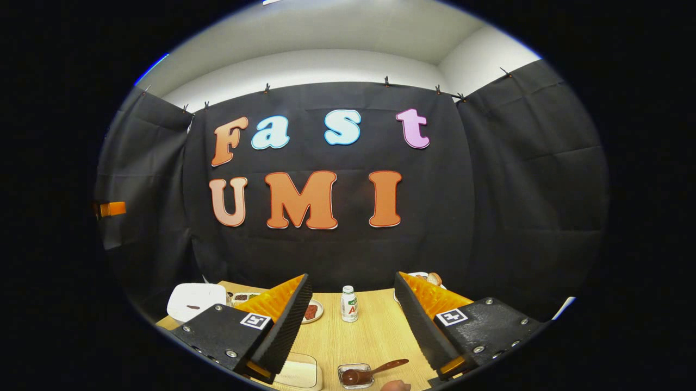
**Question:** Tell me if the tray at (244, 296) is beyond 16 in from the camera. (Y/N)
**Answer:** Y.

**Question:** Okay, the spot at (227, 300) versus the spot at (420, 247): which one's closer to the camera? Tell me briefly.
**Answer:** It looks like the spot at (227, 300) is nearer.

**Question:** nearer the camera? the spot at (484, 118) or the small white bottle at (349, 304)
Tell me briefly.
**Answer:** The small white bottle at (349, 304).

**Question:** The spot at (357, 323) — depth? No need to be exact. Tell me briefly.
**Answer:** Somewhere near 19 in.

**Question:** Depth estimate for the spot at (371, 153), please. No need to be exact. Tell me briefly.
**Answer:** Maybe 32 in.

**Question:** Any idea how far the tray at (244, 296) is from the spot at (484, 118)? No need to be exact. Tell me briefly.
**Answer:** My estimate is 67 in.

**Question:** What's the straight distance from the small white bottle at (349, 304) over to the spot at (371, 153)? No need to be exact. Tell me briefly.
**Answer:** The distance is about 29 in.

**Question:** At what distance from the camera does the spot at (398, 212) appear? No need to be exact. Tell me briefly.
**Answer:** 32 in from the camera.

